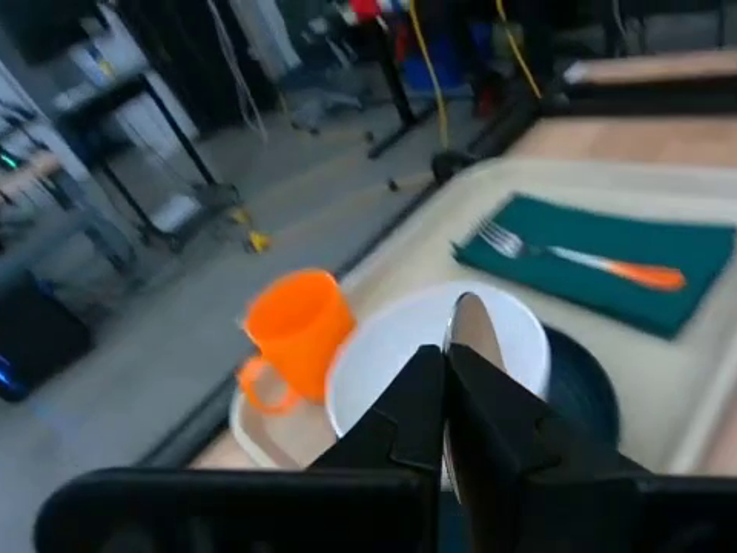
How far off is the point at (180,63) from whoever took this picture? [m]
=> The point at (180,63) lies at roughly 4.47 m from the camera.
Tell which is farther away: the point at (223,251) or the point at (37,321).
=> Of the pair the point at (223,251) and the point at (37,321), the one farther out is the point at (223,251).
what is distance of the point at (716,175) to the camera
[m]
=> The point at (716,175) is at a depth of 0.45 m.
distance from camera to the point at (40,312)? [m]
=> From where the picture was taken, the point at (40,312) is about 2.51 m away.
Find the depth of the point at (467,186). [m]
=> Along the camera's viewing axis, the point at (467,186) is 0.62 m out.
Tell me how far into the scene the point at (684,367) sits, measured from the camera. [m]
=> The camera sees the point at (684,367) at a depth of 0.34 m.
